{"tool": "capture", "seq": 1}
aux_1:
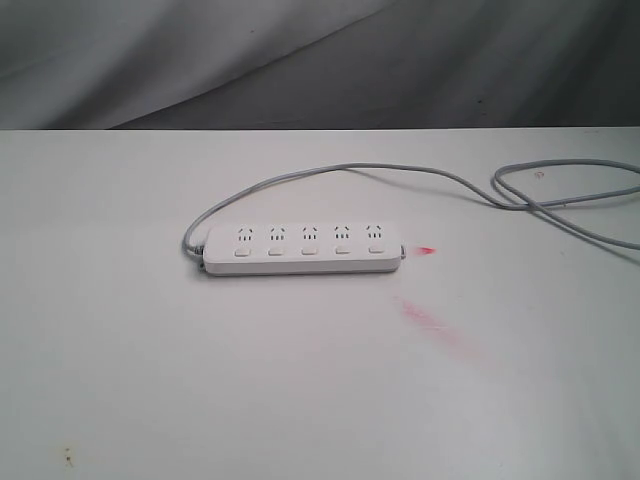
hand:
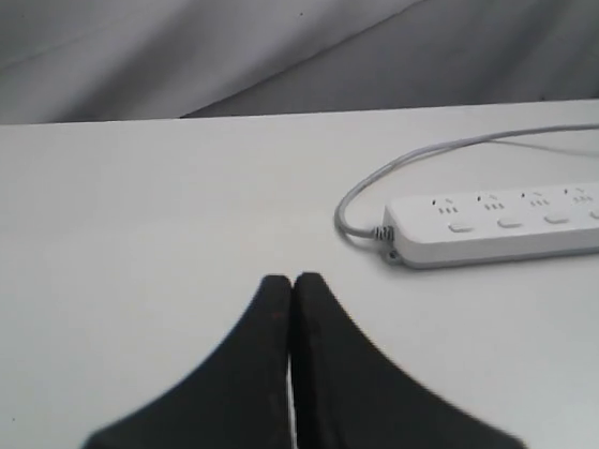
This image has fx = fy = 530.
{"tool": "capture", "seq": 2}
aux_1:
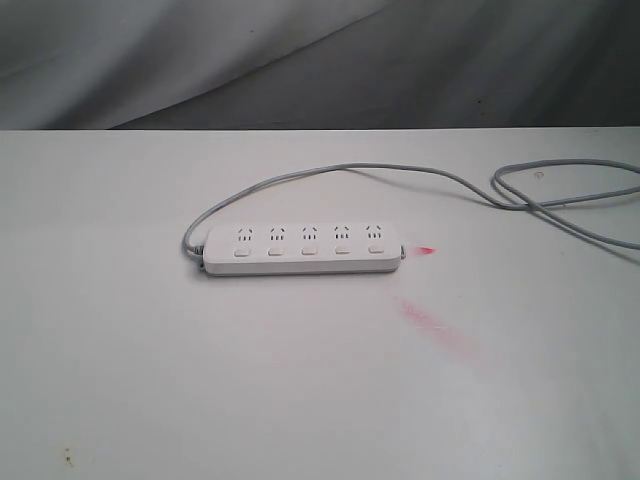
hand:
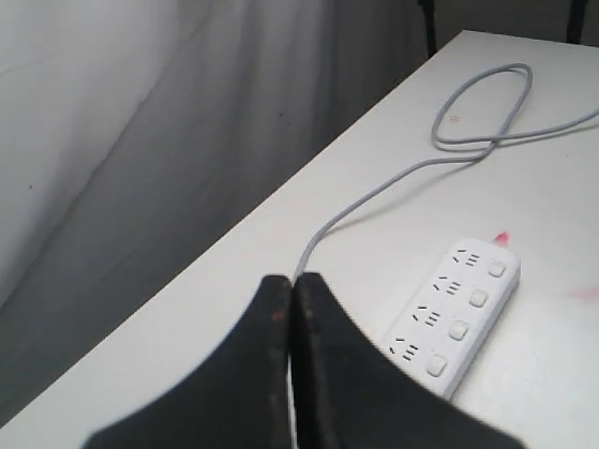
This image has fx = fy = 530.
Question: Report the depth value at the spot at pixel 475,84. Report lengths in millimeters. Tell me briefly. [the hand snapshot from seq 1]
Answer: Roughly 1042 mm from the viewpoint.

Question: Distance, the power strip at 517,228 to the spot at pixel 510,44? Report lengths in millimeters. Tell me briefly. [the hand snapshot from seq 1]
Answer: Looks like 720 mm.

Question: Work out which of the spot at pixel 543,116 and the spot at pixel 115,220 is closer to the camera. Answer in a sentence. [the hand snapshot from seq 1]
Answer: That's the spot at pixel 115,220.

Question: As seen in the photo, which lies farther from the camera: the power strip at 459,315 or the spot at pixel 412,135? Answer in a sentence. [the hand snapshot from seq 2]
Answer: The spot at pixel 412,135 lies farther out.

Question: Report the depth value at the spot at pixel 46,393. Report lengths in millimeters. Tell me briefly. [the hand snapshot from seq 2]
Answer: About 571 mm.

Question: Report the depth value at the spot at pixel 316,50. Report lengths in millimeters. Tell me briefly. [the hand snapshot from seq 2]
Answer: Close to 1140 mm.

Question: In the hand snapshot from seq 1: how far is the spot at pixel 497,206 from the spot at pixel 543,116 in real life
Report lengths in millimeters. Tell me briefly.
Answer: About 337 mm apart.

